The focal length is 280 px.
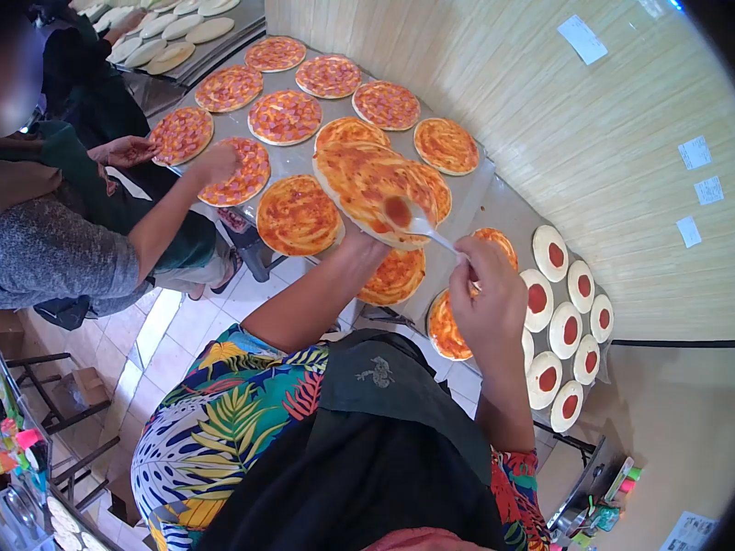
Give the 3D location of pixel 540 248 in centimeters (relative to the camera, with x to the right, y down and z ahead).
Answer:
(59.7, -9.9, 83.6)

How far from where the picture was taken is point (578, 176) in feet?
2.107

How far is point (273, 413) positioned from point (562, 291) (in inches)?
39.94

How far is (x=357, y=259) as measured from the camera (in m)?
0.342

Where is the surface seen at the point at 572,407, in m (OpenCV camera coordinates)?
(0.817, 0.497, 0.799)

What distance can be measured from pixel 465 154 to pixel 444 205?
206 millimetres

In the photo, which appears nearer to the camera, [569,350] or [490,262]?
[490,262]

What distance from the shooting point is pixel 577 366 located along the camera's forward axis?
32.11 inches

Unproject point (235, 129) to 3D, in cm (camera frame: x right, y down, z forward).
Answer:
(-35.3, -40.6, 63.4)

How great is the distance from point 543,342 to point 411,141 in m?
0.755

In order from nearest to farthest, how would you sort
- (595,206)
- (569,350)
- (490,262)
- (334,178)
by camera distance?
(490,262), (334,178), (595,206), (569,350)

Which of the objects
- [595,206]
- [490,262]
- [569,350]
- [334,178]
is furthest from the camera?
[569,350]

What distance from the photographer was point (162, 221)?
1.186ft

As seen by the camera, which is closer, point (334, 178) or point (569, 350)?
point (334, 178)

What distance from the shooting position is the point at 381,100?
723 mm

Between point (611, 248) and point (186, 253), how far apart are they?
1427 mm

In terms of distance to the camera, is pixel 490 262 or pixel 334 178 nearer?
pixel 490 262

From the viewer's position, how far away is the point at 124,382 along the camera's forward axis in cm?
104.0

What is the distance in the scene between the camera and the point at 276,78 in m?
0.706

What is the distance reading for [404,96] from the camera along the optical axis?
73.2 cm

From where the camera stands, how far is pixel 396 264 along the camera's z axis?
651 millimetres

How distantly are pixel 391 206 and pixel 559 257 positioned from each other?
0.869m

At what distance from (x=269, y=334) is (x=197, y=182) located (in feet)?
1.081
